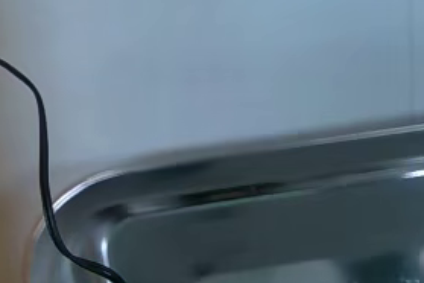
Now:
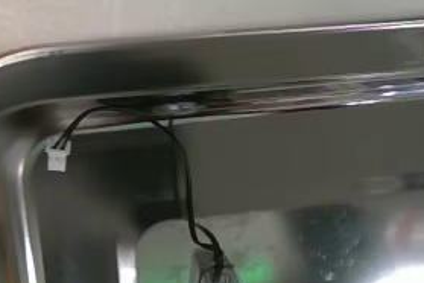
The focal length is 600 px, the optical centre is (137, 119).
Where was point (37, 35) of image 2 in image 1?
[112, 152]
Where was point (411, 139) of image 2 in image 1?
[389, 208]
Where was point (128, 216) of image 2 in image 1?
[182, 274]
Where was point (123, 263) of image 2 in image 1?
out of view
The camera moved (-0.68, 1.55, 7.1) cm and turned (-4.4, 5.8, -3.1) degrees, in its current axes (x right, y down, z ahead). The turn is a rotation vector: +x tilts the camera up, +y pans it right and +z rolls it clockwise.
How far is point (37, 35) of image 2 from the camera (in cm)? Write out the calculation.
Match in image 1: (112, 152)
Lens distortion: small
With the camera's turn undone = (112, 152) rotated by (4.4, -5.8, 3.1) degrees = (50, 103)
Shift in y = 103 - 35 = 68 px
Pixels from centre = 103 - 119 = -16 px
Depth = (focal length * move down - pixels from centre * move ahead) / shift = (600 * 1.55 - (-16) * 7.1) / 68 = (930 - (-113.6)) / 68 = 1043.6 / 68 = 15.3 cm
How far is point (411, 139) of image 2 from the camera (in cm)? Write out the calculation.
Match in image 1: (389, 208)
Lens distortion: small
With the camera's turn undone = (389, 208) rotated by (4.4, -5.8, 3.1) degrees = (315, 170)
Shift in x = 315 - 411 = -96 px
Pixels from centre = 315 - 137 = 178 px
Depth = (focal length * move right - pixels from centre * move ahead) / shift = (600 * (-0.68) - 178 * 7.1) / (-96) = (-408 - 1263.8) / (-96) = -1671.8 / (-96) = 17.4 cm
